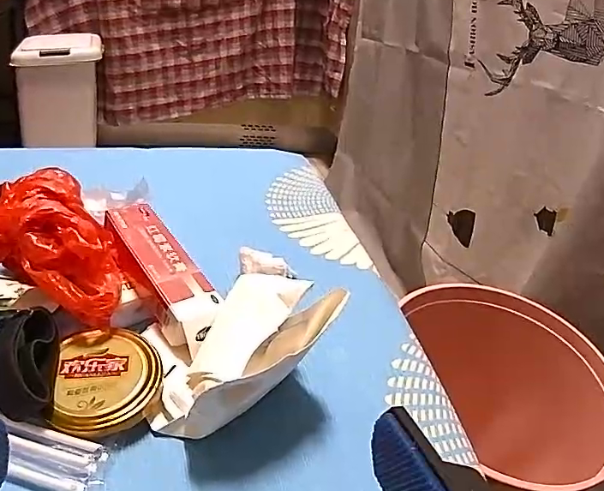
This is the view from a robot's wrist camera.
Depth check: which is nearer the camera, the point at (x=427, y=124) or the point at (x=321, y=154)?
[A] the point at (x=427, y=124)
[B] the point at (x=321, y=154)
[A] the point at (x=427, y=124)
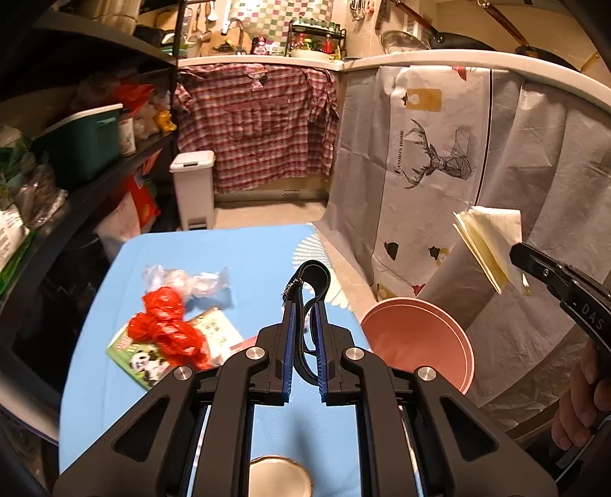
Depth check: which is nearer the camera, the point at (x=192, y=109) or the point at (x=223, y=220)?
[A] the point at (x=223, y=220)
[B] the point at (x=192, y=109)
[B] the point at (x=192, y=109)
